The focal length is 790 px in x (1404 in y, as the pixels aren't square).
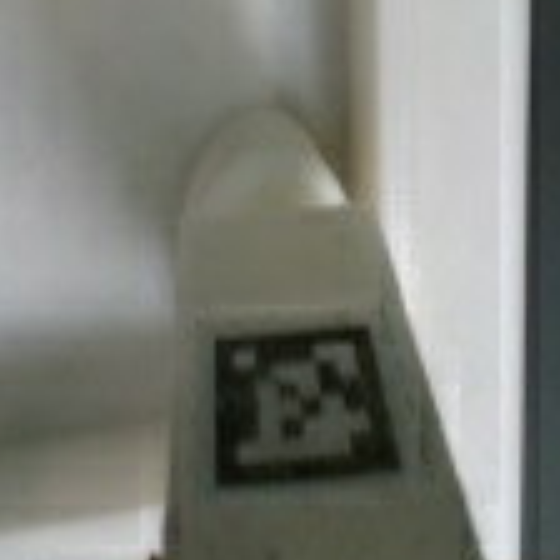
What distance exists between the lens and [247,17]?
156mm

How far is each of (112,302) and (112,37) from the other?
30mm

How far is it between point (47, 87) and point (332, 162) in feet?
0.188

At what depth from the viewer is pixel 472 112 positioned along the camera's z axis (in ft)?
0.454

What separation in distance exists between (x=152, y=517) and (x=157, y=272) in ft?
0.103

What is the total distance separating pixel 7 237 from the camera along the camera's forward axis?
15.4cm

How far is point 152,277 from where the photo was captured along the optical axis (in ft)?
0.524

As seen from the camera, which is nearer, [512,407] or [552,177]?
[512,407]

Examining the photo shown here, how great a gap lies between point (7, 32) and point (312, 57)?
0.195 feet

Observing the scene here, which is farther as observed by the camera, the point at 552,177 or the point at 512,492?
the point at 552,177

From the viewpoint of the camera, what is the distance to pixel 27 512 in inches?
5.57

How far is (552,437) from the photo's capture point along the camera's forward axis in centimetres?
18.2

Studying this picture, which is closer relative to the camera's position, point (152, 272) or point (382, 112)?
point (382, 112)

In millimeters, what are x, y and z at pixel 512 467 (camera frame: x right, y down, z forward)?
(43, 20, 150)

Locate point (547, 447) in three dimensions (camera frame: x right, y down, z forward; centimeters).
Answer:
(6.1, 2.1, 18.2)

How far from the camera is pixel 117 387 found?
0.529 ft

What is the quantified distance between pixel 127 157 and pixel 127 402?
0.028 m

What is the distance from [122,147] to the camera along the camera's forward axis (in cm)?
15.5

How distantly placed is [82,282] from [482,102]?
0.261 feet

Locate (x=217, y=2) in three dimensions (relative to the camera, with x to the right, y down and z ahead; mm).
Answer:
(-12, -31, 155)

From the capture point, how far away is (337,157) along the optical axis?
0.162 meters
